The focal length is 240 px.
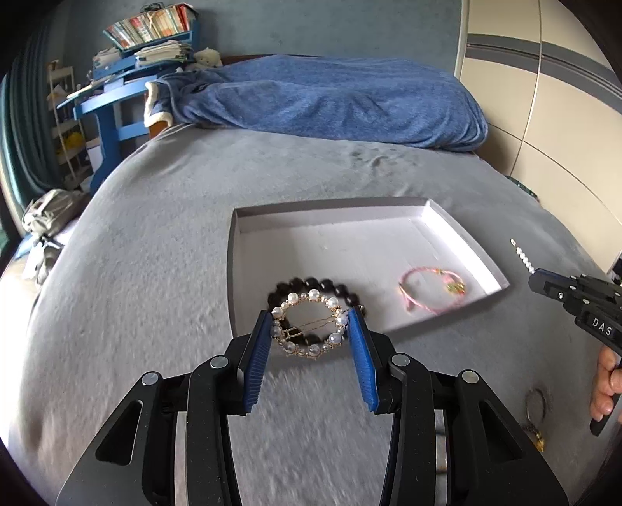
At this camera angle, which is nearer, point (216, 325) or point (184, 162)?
point (216, 325)

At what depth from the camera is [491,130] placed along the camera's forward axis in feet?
3.701

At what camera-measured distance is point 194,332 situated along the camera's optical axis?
18.8cm

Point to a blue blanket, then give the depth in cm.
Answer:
[331, 105], 72.5 cm

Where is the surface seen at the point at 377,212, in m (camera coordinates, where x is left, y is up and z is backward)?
(-0.095, 0.065, -0.333)

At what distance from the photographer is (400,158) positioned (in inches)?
24.06

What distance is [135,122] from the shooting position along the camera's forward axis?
46.40 inches

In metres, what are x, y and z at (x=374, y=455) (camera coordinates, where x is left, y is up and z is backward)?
(-0.045, -0.142, -0.123)

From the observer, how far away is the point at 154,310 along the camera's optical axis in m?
0.197

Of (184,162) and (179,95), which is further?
(179,95)

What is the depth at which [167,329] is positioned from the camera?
185 mm

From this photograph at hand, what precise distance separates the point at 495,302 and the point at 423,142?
0.750 meters

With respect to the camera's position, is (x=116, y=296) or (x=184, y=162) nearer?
(x=116, y=296)

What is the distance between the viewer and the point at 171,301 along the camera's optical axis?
20.8 centimetres

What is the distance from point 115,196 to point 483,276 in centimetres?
61.3

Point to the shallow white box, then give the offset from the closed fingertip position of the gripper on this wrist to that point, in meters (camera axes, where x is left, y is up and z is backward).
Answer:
[233, 280], offset (0.070, 0.013, -0.080)

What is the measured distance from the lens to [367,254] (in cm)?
28.4

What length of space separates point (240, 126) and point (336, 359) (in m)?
0.816

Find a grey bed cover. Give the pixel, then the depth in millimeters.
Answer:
(156, 253), 255 millimeters

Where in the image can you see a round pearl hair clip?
(309, 296)

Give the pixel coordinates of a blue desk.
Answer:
(105, 105)

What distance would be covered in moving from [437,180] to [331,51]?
1.324 m
